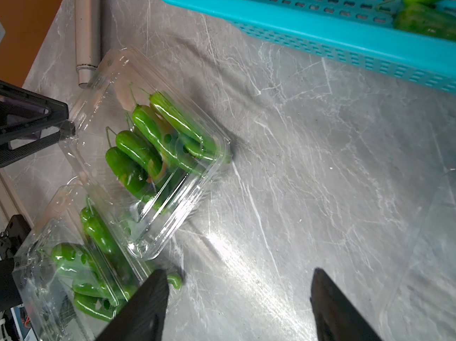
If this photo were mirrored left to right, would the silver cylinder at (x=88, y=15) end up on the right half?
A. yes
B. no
A
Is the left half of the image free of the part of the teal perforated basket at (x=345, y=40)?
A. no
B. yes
B
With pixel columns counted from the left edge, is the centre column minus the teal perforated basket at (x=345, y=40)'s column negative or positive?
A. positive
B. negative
B
